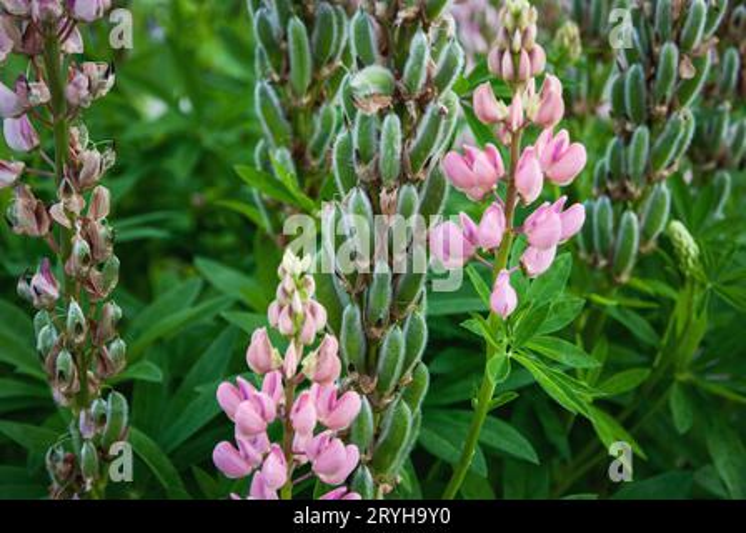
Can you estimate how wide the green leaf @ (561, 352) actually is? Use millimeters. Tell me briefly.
Close to 9 millimeters.
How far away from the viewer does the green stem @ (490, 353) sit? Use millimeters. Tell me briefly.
About 653 millimeters.
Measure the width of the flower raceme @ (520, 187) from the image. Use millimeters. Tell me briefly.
The flower raceme @ (520, 187): about 55 millimeters.
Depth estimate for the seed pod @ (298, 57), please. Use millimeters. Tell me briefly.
It's roughly 761 millimeters from the lens.
